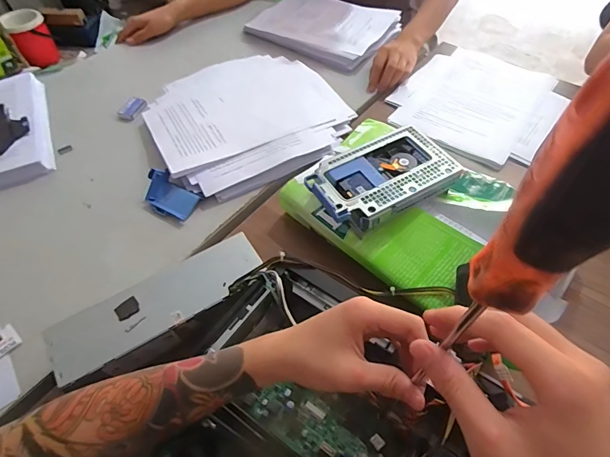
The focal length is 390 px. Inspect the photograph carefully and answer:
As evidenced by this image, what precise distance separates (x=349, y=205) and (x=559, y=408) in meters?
0.321

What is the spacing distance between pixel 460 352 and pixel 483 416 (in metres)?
0.185

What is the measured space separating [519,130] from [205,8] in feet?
2.666

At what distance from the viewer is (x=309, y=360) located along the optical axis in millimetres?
292

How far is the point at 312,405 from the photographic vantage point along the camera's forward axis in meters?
0.430

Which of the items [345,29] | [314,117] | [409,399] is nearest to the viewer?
[409,399]

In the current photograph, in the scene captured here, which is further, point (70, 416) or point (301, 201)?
point (301, 201)

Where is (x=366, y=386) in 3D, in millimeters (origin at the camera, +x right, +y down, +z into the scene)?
(45, 117, 284)

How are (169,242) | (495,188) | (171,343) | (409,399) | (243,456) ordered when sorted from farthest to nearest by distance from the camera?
(169,242) → (495,188) → (171,343) → (243,456) → (409,399)

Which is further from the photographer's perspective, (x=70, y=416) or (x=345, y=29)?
(x=345, y=29)

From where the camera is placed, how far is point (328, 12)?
92.0 centimetres

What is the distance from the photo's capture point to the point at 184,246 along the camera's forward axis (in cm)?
58.6

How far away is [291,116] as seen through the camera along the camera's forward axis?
703 millimetres

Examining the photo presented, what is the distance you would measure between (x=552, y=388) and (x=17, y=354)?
579mm

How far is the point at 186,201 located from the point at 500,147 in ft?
1.757

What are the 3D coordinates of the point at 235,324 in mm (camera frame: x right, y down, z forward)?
(-72, 101, 409)

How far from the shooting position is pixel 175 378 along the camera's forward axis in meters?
0.314

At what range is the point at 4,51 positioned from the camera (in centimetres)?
222.3

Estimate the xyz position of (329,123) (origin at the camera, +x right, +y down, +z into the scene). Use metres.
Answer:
(0.044, -0.189, 0.693)

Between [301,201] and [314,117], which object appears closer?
[301,201]

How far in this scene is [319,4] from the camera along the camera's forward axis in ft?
3.102

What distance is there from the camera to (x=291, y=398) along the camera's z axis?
0.431 m

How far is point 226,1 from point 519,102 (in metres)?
0.766
